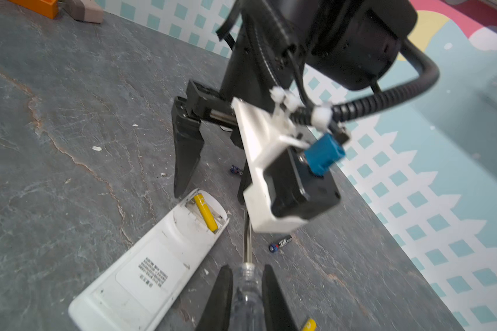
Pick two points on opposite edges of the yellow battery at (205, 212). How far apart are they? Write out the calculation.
Actual size ≈ 4.4 cm
Endpoints: (196, 194), (214, 230)
Size in the image = √((214 - 196)² + (230 - 194)²) = 40 px
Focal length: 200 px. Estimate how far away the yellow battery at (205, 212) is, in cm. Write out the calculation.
Distance = focal length × actual size / size in the image = 200 × 4.4 / 40 = 22.0 cm
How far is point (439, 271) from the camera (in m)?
0.465
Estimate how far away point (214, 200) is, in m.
0.243
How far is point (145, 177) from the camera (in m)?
0.230
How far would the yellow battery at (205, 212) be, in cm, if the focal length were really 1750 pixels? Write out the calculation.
Distance = focal length × actual size / size in the image = 1750 × 4.4 / 40 = 192.5 cm
